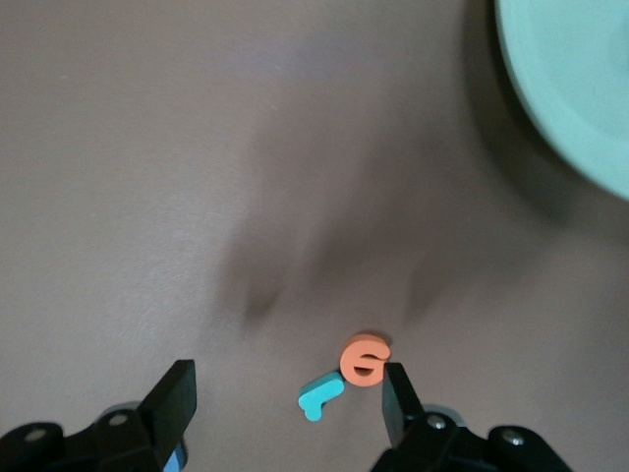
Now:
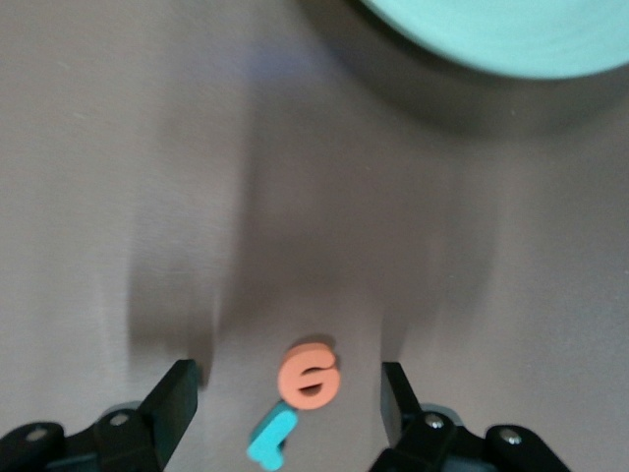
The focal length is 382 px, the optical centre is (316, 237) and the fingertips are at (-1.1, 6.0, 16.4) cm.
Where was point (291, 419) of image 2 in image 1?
[338, 387]
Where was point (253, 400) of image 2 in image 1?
[313, 363]
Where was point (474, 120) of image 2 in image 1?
[566, 211]
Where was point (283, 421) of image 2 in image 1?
[332, 387]
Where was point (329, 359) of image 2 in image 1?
[385, 353]
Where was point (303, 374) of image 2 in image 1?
[361, 357]
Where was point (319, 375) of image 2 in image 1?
[374, 362]
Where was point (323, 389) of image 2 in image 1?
[373, 374]
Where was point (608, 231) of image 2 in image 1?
out of view
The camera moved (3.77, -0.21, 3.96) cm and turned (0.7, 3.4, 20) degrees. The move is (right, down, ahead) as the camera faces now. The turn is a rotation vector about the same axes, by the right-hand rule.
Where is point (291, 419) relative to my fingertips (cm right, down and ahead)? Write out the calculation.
In image 1: (338, 387)
Lens distortion: small
Corrected for the turn = (338, 387) rotated by (-0.7, -3.4, -20) degrees = (367, 379)
Parallax in x = 367 - 291 = 76 px
Pixels from centre = 367 - 316 = 51 px
Depth = (focal length * move right - pixels from centre * move ahead) / parallax = (382 * 3.77 - 51 * 3.96) / 76 = (1440.14 - 201.96) / 76 = 1238.18 / 76 = 16.3 cm
Right of the camera = (x - centre x) * depth / focal length = (291 - 316) * 16.3 / 382 = -1.1 cm
Down from the camera = (y - centre y) * depth / focal length = (419 - 237) * 16.3 / 382 = 7.8 cm
From the fingertips = (right, down, depth) - fingertips = (-1.1, 7.8, 16.3) - (-1.1, 6.0, 16.4) = (0.0, 1.8, -0.1) cm
Between the fingers? no
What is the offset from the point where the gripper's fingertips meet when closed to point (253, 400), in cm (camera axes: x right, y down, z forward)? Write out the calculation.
In image 1: (313, 363)
Lens distortion: small
Corrected for the turn = (313, 363) rotated by (-0.7, -3.4, -20) degrees = (335, 365)
Parallax in x = 335 - 253 = 82 px
Pixels from centre = 335 - 316 = 19 px
Depth = (focal length * move right - pixels from centre * move ahead) / parallax = (382 * 3.77 - 19 * 3.96) / 82 = (1440.14 - 75.24) / 82 = 1364.9 / 82 = 16.6 cm
Right of the camera = (x - centre x) * depth / focal length = (253 - 316) * 16.6 / 382 = -2.7 cm
Down from the camera = (y - centre y) * depth / focal length = (400 - 237) * 16.6 / 382 = 7.1 cm
From the fingertips = (right, down, depth) - fingertips = (-2.7, 7.1, 16.6) - (-1.1, 6.0, 16.4) = (-1.6, 1.1, 0.2) cm
Between the fingers? maybe
